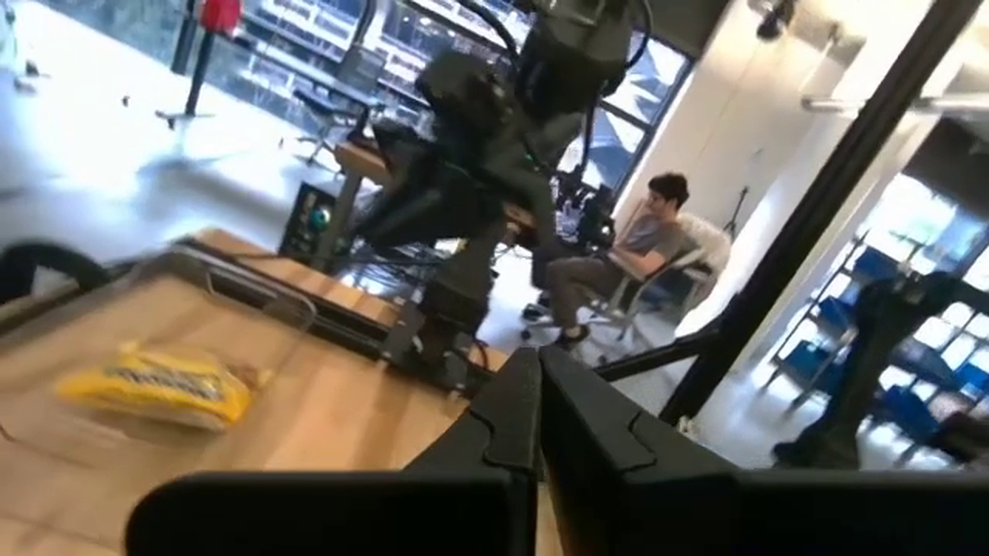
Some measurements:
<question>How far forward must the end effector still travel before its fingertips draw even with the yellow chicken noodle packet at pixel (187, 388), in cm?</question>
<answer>25.8</answer>
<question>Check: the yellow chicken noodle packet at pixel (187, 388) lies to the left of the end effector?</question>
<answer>Yes</answer>
